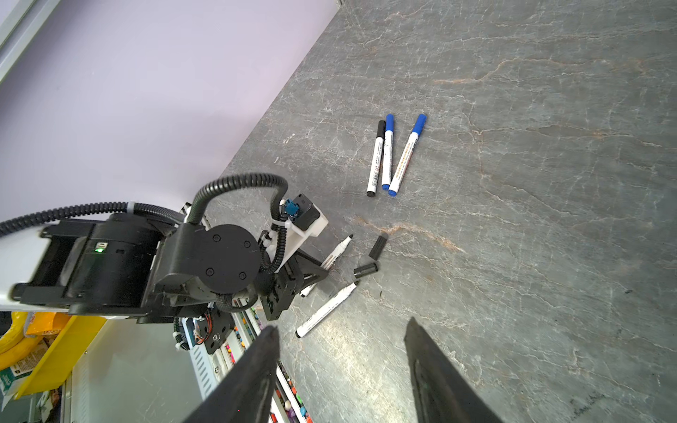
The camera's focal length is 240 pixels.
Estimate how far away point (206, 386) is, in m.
0.429
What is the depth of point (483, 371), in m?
0.258
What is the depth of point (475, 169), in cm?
33.5
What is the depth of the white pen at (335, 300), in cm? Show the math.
Actual span ≈ 12.6 cm
Edge pixels: (296, 335), (358, 281)
Span in pixels = √((358 - 296)² + (335 - 281)²) = 82 px
Depth = focal length × actual span / span in pixels = 240 × 12.6 / 82 = 36.9 cm
